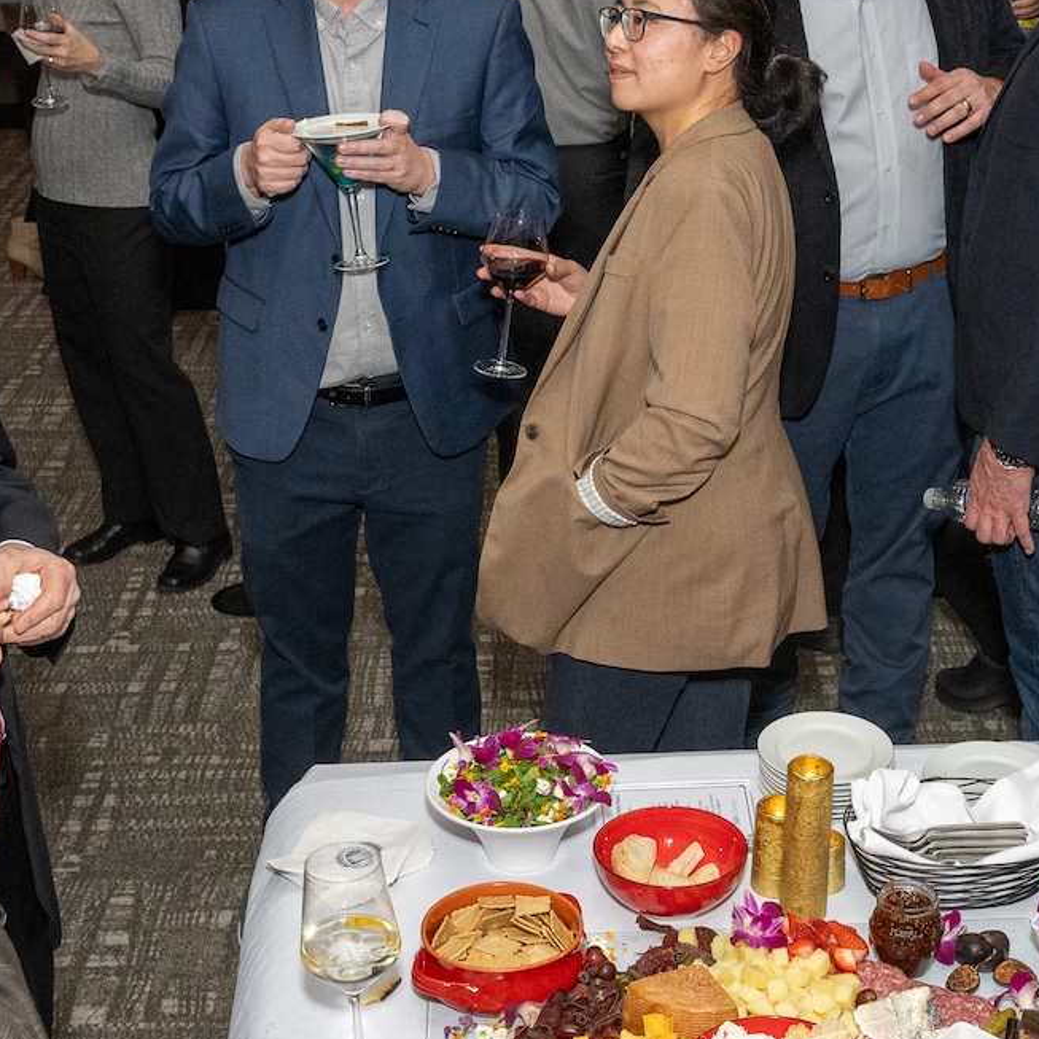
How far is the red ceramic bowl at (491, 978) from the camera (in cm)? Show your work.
Endpoints: (412, 961), (584, 961)
Real span: about 16.2 cm
Span in the image = 584 - 412 = 172 px
Focal length: about 1950 px
Distance from the camera = focal length * real span / span in the image = 1950 * 16.2 / 172 = 183.7 cm
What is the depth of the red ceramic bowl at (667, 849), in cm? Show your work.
Endpoints: (593, 852), (747, 852)
Real span: about 16.2 cm
Span in the image = 747 - 593 = 154 px
Distance from the camera = focal length * real span / span in the image = 1950 * 16.2 / 154 = 205.1 cm
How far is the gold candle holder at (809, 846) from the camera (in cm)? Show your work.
Endpoints: (814, 754), (808, 917)
Real span: about 16.3 cm
Span in the image = sqrt((814 - 808)^2 + (917 - 754)^2) = 163 px
Distance from the camera = focal length * real span / span in the image = 1950 * 16.3 / 163 = 195.0 cm
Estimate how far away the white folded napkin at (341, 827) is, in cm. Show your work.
Endpoints: (273, 857), (423, 867)
Real span: about 16.4 cm
Span in the image = sqrt((423 - 273)^2 + (867 - 857)^2) = 150 px
Distance from the camera = focal length * real span / span in the image = 1950 * 16.4 / 150 = 213.2 cm
